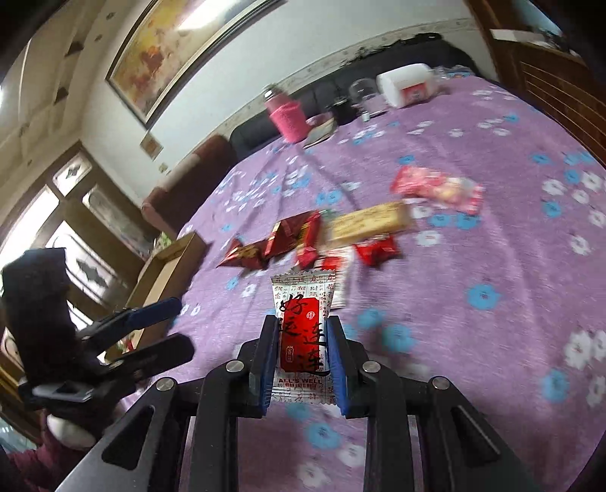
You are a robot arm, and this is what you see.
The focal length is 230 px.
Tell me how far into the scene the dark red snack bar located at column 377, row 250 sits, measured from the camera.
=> 0.177 meters
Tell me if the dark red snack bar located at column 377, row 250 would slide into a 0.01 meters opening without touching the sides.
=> No
